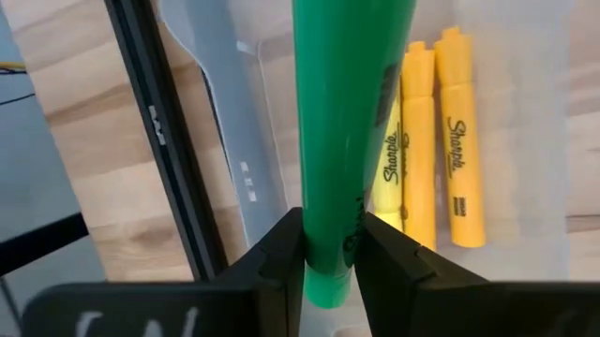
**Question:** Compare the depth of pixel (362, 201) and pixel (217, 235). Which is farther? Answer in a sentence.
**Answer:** Comparing pixel (362, 201) with pixel (217, 235), the object at greater depth is pixel (217, 235).

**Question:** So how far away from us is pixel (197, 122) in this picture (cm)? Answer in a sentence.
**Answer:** Looking through the camera, pixel (197, 122) is about 22.0 cm away.

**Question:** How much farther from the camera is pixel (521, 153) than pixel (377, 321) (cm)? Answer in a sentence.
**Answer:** Subtracting the depth of pixel (377, 321) from that of pixel (521, 153) gives 9.5 cm.

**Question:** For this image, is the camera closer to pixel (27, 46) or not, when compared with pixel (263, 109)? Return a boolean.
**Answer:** False

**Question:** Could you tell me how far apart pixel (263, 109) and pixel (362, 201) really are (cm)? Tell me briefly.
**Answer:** Straight-line distance, pixel (263, 109) to pixel (362, 201): 14.5 cm.

